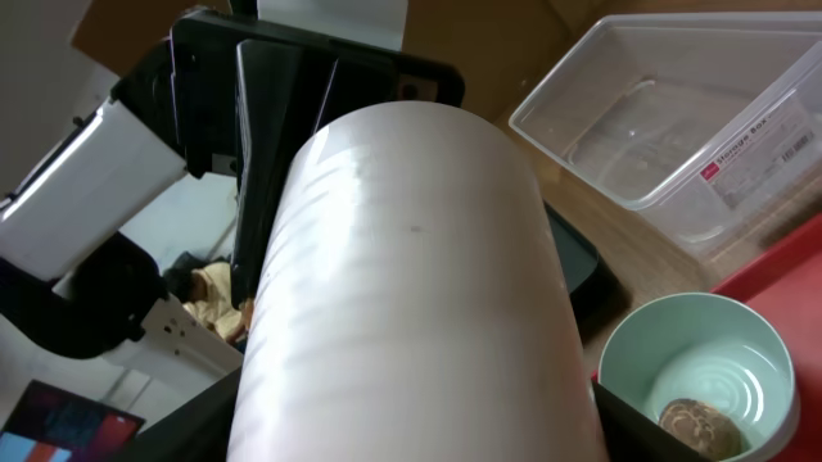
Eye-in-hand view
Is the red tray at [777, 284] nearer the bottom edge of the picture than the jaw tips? No.
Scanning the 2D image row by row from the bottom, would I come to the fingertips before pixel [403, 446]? No.
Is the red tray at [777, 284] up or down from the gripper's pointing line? Down.
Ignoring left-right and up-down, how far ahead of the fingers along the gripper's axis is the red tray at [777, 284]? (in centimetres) Approximately 18.9 centimetres.
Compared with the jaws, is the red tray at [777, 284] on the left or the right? Right.
